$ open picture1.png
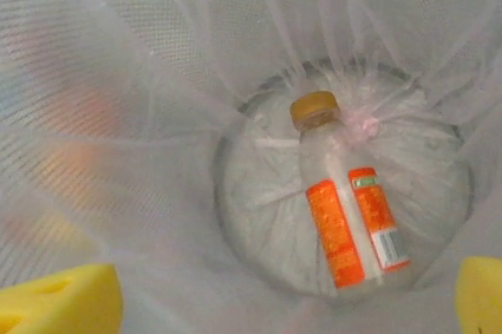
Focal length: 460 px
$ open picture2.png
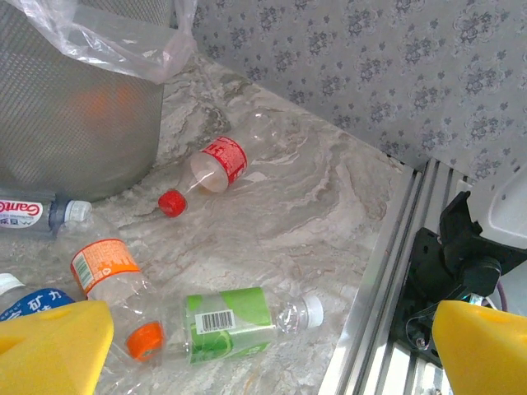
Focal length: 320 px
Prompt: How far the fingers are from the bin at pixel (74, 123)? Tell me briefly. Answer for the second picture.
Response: I'd put it at 291mm.

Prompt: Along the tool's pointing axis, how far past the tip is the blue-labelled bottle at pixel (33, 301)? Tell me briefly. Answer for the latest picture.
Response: 121mm along the approach axis.

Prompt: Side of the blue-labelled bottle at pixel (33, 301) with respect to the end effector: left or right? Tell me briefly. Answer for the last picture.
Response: Easy: left.

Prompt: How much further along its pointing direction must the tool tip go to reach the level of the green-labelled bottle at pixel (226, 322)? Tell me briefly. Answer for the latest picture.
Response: 140mm along the approach axis.

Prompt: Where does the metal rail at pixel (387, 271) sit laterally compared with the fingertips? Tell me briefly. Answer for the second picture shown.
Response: That's 161mm right.

